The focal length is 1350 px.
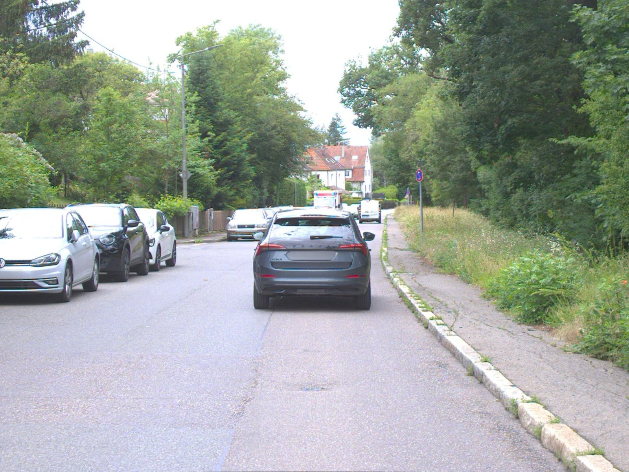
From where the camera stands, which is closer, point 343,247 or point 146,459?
point 146,459

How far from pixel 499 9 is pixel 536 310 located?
24658mm

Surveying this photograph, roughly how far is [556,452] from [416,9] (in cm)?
4580

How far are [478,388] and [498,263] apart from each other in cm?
1329

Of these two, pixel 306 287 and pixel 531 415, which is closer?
pixel 531 415

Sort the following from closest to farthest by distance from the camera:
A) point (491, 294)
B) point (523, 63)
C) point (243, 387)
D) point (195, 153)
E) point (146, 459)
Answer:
1. point (146, 459)
2. point (243, 387)
3. point (491, 294)
4. point (523, 63)
5. point (195, 153)

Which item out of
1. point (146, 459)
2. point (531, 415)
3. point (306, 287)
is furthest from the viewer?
point (306, 287)

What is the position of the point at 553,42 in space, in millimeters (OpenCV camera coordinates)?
(6110, -4916, 34478)

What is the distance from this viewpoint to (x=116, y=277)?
27111 millimetres

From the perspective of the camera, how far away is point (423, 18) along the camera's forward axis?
53.4 metres

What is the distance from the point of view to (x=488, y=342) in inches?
551

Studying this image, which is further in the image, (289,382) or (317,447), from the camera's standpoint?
(289,382)

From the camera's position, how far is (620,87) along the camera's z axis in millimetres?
21550

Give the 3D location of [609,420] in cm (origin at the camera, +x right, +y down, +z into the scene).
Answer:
(195, 121, 896)

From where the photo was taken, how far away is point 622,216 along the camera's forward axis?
26.2 metres

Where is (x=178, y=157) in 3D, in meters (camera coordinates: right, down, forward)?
(-6.49, -3.71, 64.21)

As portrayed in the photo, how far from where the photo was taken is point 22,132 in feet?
105

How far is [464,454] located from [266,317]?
33.1ft

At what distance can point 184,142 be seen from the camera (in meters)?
58.6

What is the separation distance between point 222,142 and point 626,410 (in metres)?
63.7

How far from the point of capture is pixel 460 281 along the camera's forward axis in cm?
2594

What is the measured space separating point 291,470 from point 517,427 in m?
2.21

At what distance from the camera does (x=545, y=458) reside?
827 cm
